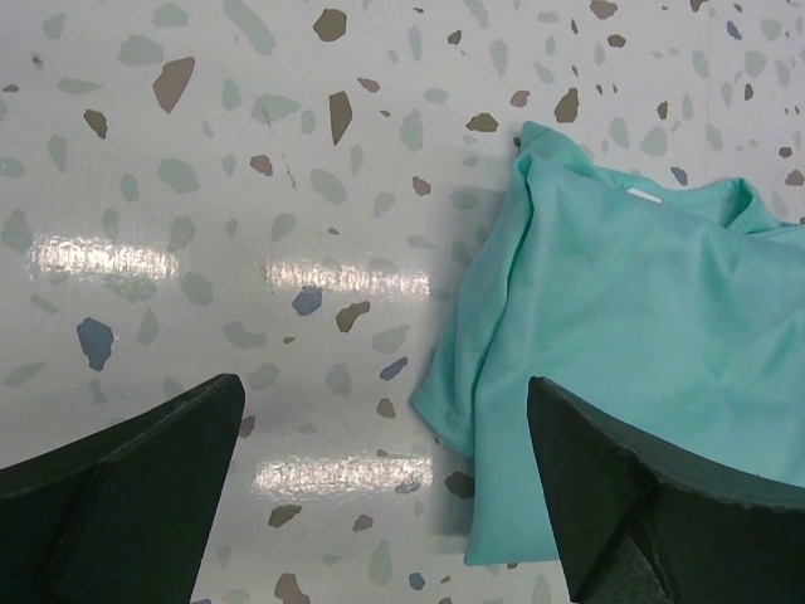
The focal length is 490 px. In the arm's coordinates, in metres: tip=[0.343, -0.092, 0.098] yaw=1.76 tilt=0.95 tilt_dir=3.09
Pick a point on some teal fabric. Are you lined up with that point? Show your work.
Teal fabric: pixel (660, 311)
Spot straight below the gripper: (332, 369)
Error right in the picture ≈ 0.177 m
Error up in the picture ≈ 0.029 m
Picture right, in the arm's axes = (cos(yaw), sin(yaw)) = (cos(1.76), sin(1.76)) = (-0.188, 0.982)
Picture up, in the arm's axes = (-sin(yaw), cos(yaw)) = (-0.982, -0.188)
Move = error right × picture right + error up × picture up = 0.177 × (-0.188, 0.982) + 0.029 × (-0.982, -0.188) = (-0.062, 0.168) m
New position = tip + move = (0.343, -0.092) + (-0.062, 0.168) = (0.281, 0.076) m
Distance to move = √((-0.062)² + 0.168²) = 0.179 m
Lined up (within 0.02 m)? 0.179 ≥ 0.02, so no
